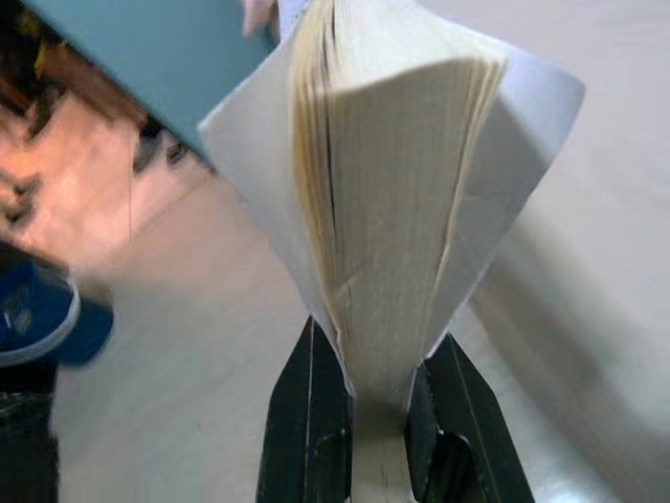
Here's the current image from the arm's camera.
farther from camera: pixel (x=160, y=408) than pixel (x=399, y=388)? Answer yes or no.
yes
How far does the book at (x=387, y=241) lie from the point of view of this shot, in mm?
approximately 60 millimetres
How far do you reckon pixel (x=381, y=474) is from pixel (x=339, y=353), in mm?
approximately 34 millimetres
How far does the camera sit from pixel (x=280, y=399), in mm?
approximately 67 millimetres
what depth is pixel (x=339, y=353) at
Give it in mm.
approximately 67 millimetres
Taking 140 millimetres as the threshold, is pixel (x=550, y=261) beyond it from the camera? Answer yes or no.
yes
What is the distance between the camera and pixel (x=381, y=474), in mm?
approximately 84 millimetres
